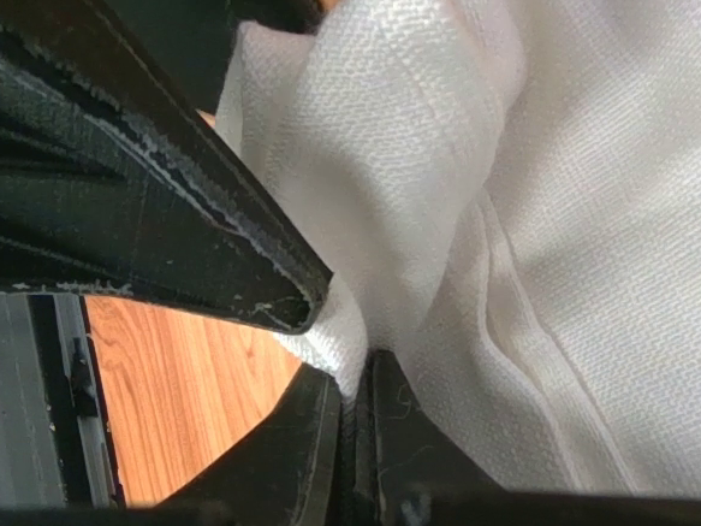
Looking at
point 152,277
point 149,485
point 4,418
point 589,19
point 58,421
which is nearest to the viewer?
point 152,277

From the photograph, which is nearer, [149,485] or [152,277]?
[152,277]

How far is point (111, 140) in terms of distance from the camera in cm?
8.4

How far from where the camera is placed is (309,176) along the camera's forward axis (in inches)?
4.73

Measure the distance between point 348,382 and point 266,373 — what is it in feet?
0.24

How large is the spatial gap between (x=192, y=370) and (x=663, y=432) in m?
0.13

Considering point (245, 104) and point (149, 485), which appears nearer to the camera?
point (245, 104)

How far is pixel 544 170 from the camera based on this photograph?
5.28 inches

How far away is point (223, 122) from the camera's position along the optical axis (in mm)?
130

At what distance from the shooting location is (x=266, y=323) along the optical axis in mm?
110

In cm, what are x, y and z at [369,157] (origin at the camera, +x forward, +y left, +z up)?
(11.7, -0.3, 1.6)

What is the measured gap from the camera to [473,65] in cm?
11.3

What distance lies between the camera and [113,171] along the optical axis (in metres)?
0.09

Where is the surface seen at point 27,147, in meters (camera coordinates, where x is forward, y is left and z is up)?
(0.087, 0.036, 0.013)

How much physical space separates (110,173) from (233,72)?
0.04 metres

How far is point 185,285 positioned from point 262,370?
0.295 ft

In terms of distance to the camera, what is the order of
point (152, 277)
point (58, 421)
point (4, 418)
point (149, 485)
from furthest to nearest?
point (4, 418)
point (58, 421)
point (149, 485)
point (152, 277)

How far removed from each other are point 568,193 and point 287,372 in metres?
0.08

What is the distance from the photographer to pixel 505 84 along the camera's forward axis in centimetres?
12.9

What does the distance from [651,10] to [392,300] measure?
61 mm

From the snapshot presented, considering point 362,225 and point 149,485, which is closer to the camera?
point 362,225

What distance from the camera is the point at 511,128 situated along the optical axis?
138 millimetres

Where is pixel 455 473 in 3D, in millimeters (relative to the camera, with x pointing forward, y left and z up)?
(86, -12, -24)
